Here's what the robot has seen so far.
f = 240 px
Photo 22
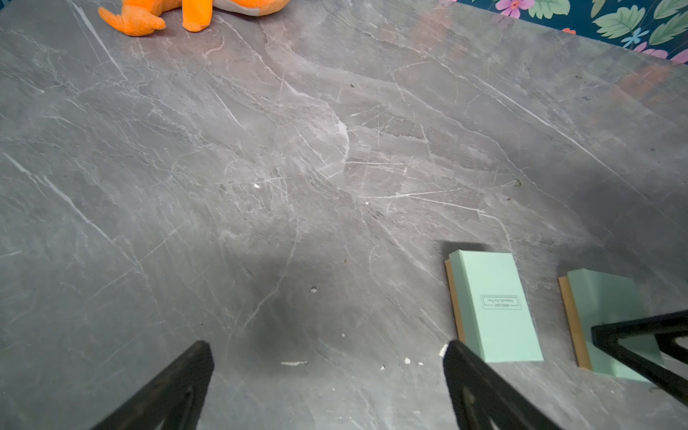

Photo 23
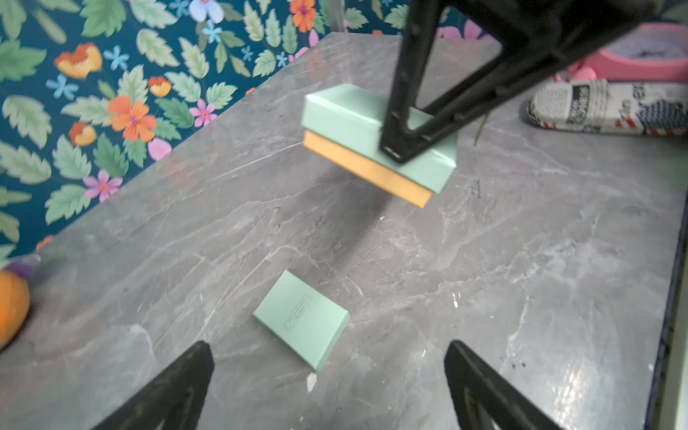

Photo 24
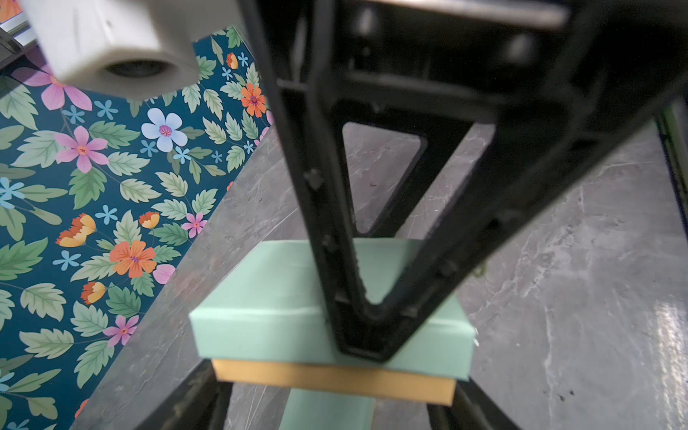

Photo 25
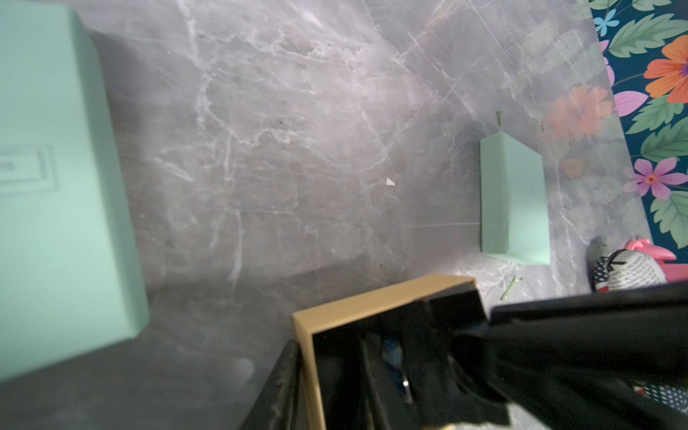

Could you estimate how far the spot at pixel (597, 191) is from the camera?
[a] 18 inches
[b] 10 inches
[b] 10 inches
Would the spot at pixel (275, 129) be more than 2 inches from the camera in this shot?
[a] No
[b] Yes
[b] Yes
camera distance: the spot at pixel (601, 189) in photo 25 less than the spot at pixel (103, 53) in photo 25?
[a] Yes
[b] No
[b] No
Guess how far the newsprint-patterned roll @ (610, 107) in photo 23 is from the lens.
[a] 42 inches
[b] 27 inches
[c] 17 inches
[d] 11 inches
[d] 11 inches
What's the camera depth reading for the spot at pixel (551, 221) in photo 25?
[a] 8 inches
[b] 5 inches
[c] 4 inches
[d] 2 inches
[a] 8 inches
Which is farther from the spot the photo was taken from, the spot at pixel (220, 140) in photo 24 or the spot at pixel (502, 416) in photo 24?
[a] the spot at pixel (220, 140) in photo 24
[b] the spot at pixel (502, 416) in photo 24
[a] the spot at pixel (220, 140) in photo 24
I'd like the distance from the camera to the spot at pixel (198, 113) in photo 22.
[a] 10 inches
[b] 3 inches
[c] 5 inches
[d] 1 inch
[a] 10 inches
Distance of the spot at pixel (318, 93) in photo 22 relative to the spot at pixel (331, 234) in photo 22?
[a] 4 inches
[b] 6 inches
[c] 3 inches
[b] 6 inches
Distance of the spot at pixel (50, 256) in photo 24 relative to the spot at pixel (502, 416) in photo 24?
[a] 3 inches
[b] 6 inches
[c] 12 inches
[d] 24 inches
[d] 24 inches
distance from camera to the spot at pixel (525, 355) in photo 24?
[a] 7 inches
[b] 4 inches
[a] 7 inches
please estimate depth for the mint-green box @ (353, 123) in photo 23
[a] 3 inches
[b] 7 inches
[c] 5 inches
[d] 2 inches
[c] 5 inches
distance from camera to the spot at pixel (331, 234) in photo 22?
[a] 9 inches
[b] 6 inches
[a] 9 inches
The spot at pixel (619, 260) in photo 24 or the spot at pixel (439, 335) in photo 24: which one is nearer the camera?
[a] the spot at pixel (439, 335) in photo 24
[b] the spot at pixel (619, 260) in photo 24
[a] the spot at pixel (439, 335) in photo 24
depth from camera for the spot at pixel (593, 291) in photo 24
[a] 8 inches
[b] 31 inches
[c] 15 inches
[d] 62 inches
[a] 8 inches
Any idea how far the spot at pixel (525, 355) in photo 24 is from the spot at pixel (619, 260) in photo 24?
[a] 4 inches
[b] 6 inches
[a] 4 inches
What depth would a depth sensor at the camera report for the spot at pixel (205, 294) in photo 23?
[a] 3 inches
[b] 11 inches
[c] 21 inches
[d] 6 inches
[b] 11 inches
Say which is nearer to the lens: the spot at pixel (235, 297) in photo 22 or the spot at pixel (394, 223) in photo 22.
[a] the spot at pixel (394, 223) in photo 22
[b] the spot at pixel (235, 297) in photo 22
[b] the spot at pixel (235, 297) in photo 22
